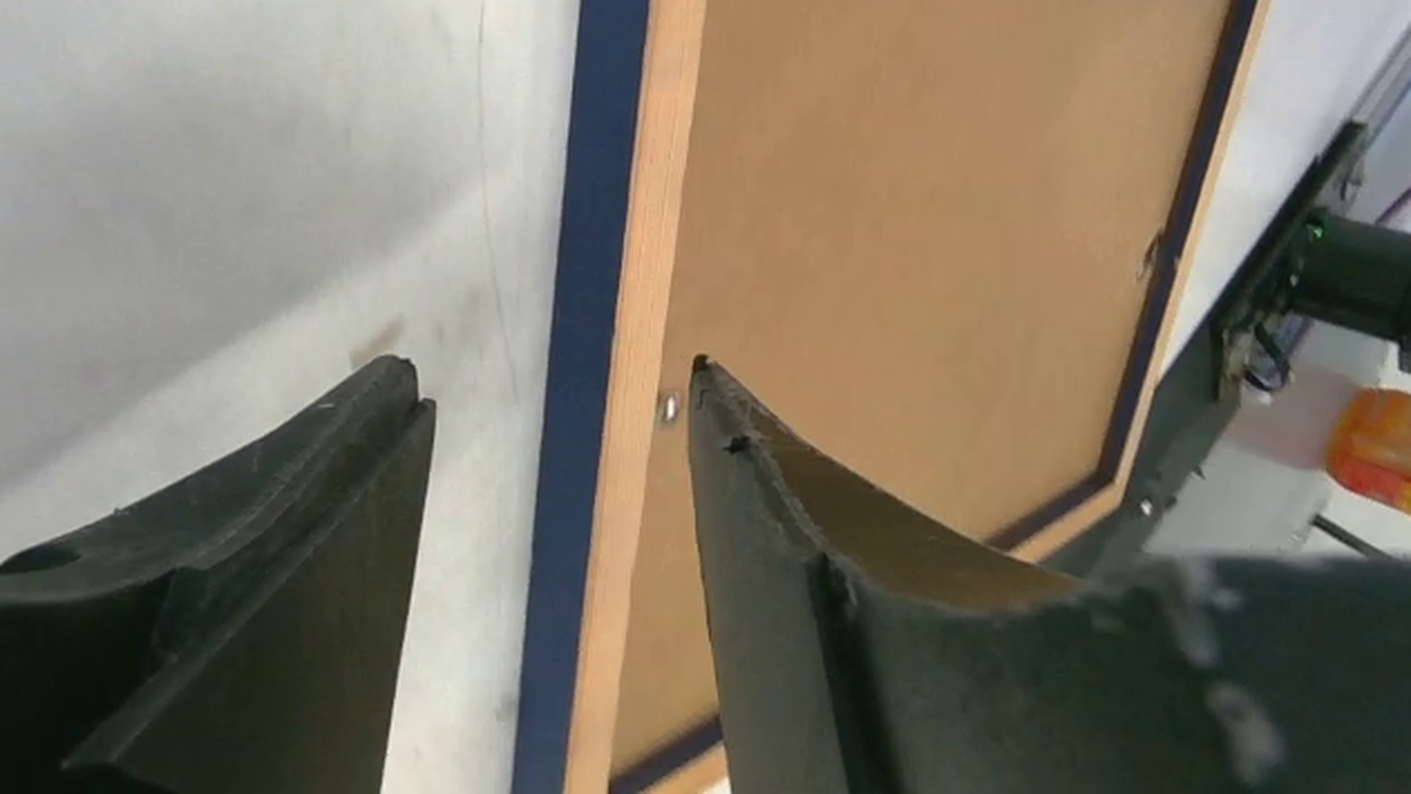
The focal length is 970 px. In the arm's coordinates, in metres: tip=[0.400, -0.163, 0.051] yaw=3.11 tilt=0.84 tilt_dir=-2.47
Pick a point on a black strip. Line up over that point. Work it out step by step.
Black strip: pixel (546, 669)
Spot straight below the gripper: (408, 292)
Offset right in the picture ≈ 0.025 m
Offset up in the picture ≈ -0.102 m
Picture right, in the arm's axes = (cos(yaw), sin(yaw)) = (cos(3.11), sin(3.11)) = (-1.000, 0.032)
Picture up, in the arm's axes = (-sin(yaw), cos(yaw)) = (-0.032, -1.000)
Move = offset right × picture right + offset up × picture up = 0.025 × (-1.000, 0.032) + (-0.102) × (-0.032, -1.000) = (-0.022, 0.103) m
Goal = tip + move = (0.400, -0.163) + (-0.022, 0.103) = (0.378, -0.060) m
Distance to move = √((-0.022)² + 0.103²) = 0.105 m
Lined up before the move (within 0.02 m)? 0.105 ≥ 0.02, so no
